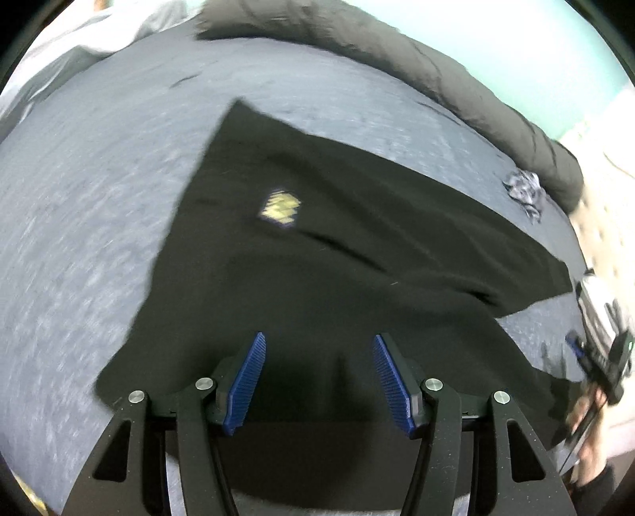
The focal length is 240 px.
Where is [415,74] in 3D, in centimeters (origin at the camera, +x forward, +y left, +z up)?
(55.0, -30.8, 62.2)

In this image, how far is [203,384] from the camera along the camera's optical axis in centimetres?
7.2

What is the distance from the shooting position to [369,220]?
0.783 feet

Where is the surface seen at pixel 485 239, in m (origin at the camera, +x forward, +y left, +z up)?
(0.318, -0.261, 0.046)

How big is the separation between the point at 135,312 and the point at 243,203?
0.127 metres

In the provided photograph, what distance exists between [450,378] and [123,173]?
0.394 m

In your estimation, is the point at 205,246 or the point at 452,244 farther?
the point at 452,244

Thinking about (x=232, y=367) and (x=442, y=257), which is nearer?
(x=232, y=367)

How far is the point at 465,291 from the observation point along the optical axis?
0.245 m

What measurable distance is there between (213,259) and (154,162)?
0.148 metres

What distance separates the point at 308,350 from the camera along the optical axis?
16.5 centimetres

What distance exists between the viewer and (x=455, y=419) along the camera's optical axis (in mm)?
54

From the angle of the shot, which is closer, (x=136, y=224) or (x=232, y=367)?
(x=232, y=367)

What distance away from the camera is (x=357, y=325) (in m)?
0.190

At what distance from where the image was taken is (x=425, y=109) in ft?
1.767

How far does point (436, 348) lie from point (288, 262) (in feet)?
0.535

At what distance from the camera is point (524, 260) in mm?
353
